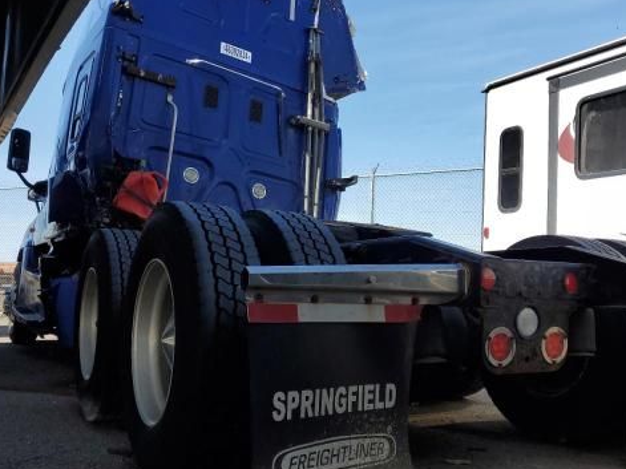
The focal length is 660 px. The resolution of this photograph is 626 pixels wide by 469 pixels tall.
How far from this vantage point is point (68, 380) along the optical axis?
17.9 feet

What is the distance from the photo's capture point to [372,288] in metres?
1.97

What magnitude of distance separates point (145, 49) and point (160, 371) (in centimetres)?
298

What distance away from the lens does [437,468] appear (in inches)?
117

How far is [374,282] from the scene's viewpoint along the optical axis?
1.96m

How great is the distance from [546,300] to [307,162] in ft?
11.6

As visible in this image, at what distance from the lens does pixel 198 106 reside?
523 cm

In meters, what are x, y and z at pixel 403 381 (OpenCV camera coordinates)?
(0.29, 0.48, 2.13)

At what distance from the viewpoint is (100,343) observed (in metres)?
3.66

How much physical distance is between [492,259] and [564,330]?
0.46 metres

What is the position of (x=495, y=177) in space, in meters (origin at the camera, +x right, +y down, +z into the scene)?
(1.98, -0.62, 7.14)

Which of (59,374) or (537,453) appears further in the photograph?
(59,374)

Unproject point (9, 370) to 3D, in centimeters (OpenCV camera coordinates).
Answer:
(-272, 122, 597)

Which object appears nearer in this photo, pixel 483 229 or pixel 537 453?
pixel 537 453

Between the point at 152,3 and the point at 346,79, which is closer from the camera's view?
the point at 152,3

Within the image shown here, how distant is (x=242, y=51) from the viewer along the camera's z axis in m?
5.54

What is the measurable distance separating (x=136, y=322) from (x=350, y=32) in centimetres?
421

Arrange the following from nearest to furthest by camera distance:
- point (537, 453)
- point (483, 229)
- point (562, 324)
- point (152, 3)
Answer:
point (562, 324) → point (537, 453) → point (152, 3) → point (483, 229)

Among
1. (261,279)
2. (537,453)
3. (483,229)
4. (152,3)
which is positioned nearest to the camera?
(261,279)

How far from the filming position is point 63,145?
5.78 metres

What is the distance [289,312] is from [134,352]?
1278 mm

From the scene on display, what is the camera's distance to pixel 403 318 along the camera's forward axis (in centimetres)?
206

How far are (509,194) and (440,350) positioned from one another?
4981mm
